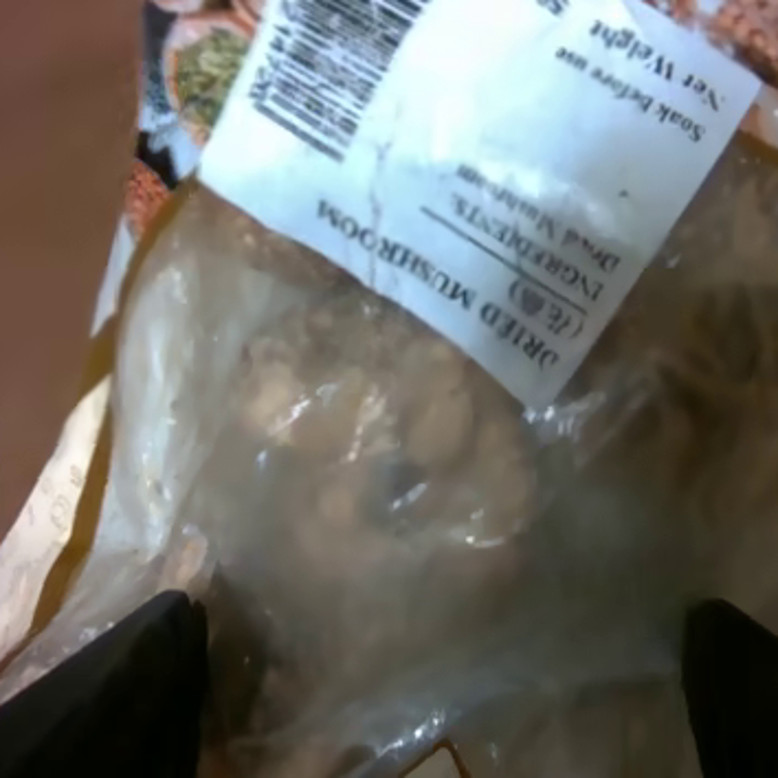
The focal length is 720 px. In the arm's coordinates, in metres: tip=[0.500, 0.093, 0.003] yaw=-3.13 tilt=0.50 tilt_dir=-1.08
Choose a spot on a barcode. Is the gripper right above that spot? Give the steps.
Barcode: at (332, 49)
Spot straight below the gripper: (460, 641)
Error right in the picture ≈ -0.018 m
Error up in the picture ≈ 0.080 m
Picture right, in the arm's axes = (cos(yaw), sin(yaw)) = (cos(-3.13), sin(-3.13)) = (-1.000, -0.012)
Picture up, in the arm's axes = (-sin(yaw), cos(yaw)) = (0.012, -1.000)
Move = error right · picture right + error up · picture up = -0.018 · (-1.000, -0.012) + 0.080 · (0.012, -1.000) = (0.019, -0.080) m
New position = tip + move = (0.500, 0.093) + (0.019, -0.080) = (0.519, 0.013) m
Distance to move = √(0.019² + (-0.080)²) = 0.082 m
Lined up (within 0.02 m)? 0.082 ≥ 0.02, so no
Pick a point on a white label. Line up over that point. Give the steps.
White label: at (491, 185)
Spot straight below the gripper: (460, 641)
Error right in the picture ≈ 0.005 m
Error up in the picture ≈ 0.061 m
Picture right, in the arm's axes = (cos(yaw), sin(yaw)) = (cos(-3.13), sin(-3.13)) = (-1.000, -0.012)
Picture up, in the arm's axes = (-sin(yaw), cos(yaw)) = (0.012, -1.000)
Move = error right · picture right + error up · picture up = 0.005 · (-1.000, -0.012) + 0.061 · (0.012, -1.000) = (-0.004, -0.061) m
New position = tip + move = (0.500, 0.093) + (-0.004, -0.061) = (0.496, 0.032) m
Distance to move = √((-0.004)² + (-0.061)²) = 0.061 m
Lined up before moving (within 0.02 m)? 0.061 ≥ 0.02, so no
